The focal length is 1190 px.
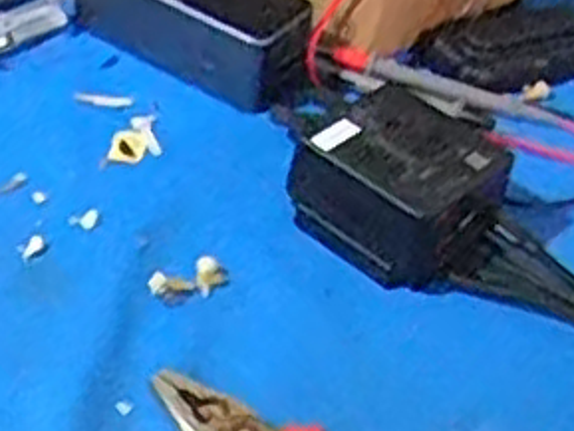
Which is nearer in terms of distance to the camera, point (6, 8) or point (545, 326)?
point (545, 326)

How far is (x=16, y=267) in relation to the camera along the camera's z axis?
51.9 centimetres

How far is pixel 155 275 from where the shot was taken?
0.527 meters

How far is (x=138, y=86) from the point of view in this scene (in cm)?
62.8

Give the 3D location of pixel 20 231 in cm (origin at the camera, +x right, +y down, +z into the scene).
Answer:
(-12.1, 0.7, 53.6)

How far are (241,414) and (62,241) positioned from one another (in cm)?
13.4

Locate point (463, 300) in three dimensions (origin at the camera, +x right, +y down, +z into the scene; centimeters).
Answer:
(7.9, 3.8, 53.8)

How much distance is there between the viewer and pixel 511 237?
1.766 ft

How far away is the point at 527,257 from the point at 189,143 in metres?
0.178

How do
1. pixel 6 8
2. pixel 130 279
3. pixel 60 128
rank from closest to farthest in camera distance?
pixel 130 279 < pixel 60 128 < pixel 6 8

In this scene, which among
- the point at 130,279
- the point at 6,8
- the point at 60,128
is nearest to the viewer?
the point at 130,279

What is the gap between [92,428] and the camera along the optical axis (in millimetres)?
463

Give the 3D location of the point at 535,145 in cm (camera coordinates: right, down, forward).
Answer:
(13.1, -3.7, 63.2)

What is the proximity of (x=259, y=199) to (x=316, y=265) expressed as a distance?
43mm

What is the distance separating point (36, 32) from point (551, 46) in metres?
0.291

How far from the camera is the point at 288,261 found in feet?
1.803

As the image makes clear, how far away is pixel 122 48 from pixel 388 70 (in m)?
0.148

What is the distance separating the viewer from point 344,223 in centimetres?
54.7

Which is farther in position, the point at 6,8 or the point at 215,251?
the point at 6,8

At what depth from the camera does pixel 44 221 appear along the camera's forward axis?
544 millimetres

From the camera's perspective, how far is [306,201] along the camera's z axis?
21.82 inches

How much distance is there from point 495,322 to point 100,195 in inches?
7.57

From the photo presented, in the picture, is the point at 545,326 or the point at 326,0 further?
the point at 326,0
